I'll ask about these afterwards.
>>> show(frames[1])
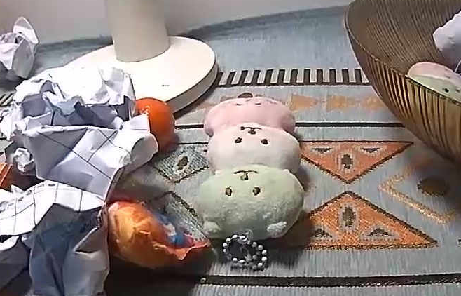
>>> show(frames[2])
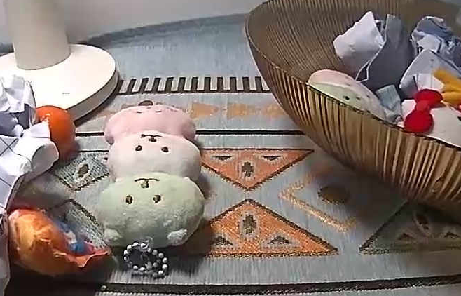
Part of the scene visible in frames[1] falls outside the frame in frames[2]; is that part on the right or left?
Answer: Left.
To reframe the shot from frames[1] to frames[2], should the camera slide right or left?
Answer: Right.
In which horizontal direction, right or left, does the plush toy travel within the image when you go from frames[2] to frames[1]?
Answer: Right.
